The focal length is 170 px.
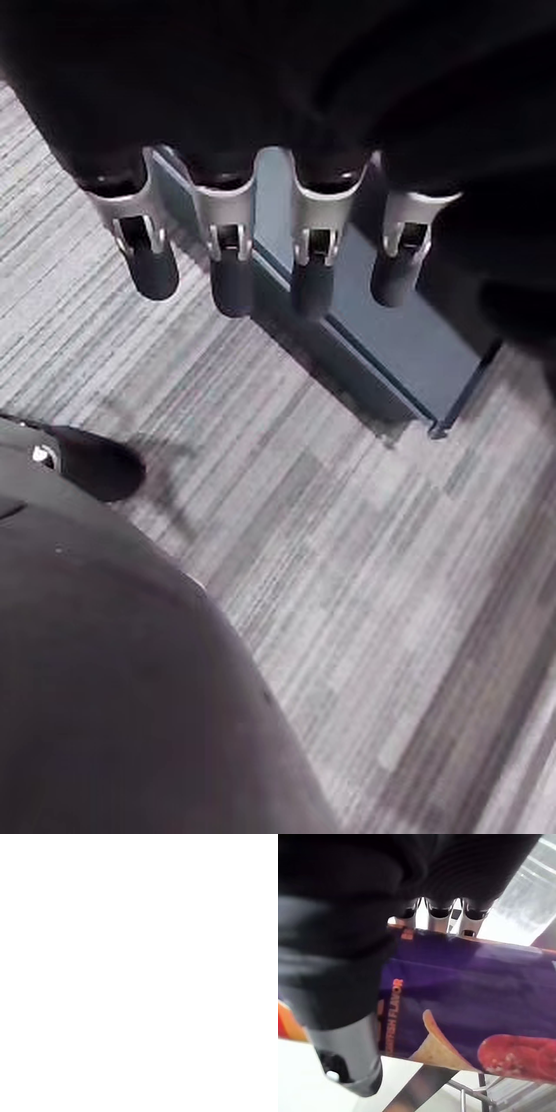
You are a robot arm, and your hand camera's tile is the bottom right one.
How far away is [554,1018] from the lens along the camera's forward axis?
0.267 ft

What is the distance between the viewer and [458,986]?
0.08m

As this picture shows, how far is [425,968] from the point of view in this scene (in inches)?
3.31

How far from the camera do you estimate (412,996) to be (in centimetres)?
8.0

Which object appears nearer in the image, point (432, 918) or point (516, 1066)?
point (516, 1066)

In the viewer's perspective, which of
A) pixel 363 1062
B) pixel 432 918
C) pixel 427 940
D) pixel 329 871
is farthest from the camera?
pixel 432 918

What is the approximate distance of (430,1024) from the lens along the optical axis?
81mm

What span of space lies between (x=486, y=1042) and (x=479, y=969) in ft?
0.11

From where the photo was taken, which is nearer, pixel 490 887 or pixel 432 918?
pixel 490 887

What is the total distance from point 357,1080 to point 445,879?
0.09 m

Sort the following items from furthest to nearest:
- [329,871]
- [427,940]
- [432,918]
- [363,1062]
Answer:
[432,918], [427,940], [363,1062], [329,871]

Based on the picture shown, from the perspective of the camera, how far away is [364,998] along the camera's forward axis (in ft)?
0.20

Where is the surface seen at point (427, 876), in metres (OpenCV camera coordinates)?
(0.004, -0.035, 0.065)

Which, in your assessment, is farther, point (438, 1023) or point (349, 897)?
point (438, 1023)

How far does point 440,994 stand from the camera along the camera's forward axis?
81 mm

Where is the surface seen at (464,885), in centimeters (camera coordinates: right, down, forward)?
(1.8, -3.4, 7.1)

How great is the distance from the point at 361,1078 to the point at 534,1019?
81 mm

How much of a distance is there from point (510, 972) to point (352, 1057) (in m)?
0.08

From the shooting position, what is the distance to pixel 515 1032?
81 millimetres

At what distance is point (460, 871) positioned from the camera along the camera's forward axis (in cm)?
6.5

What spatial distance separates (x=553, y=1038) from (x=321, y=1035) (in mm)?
98

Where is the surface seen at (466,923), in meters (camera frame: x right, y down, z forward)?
(0.033, -0.033, 0.121)
